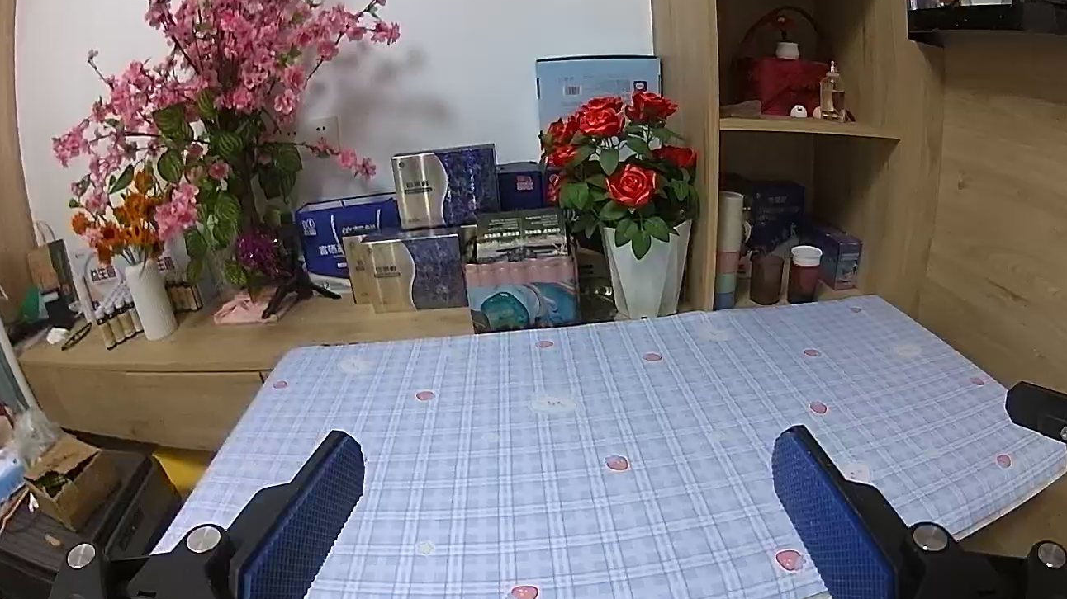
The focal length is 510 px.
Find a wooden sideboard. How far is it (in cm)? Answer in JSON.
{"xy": [179, 391], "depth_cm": 90.0}
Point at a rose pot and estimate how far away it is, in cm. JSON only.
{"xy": [647, 286], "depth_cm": 93.4}
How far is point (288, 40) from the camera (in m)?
0.792
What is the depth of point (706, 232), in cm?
88.4
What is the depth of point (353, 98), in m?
1.093
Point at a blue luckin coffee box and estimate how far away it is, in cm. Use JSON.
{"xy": [330, 219], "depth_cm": 109.8}
